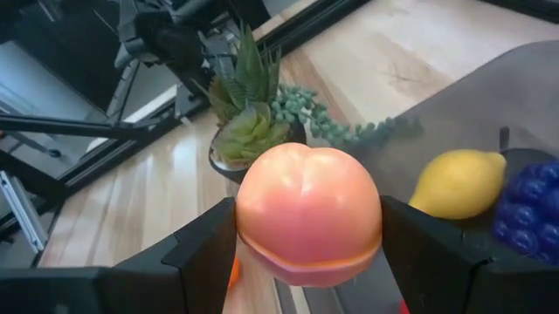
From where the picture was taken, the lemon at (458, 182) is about 17 cm away.
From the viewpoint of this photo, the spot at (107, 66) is 377 cm away.
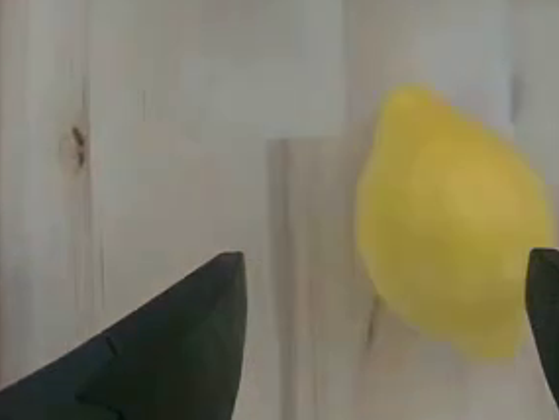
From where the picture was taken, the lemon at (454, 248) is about 13 cm away.
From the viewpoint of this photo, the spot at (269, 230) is 17 cm away.
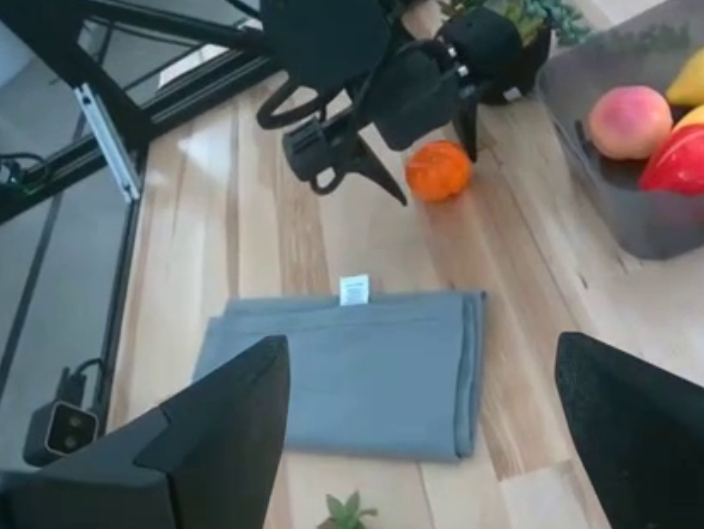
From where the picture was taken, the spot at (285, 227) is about 53 cm away.
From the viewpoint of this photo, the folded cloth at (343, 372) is 40 cm away.
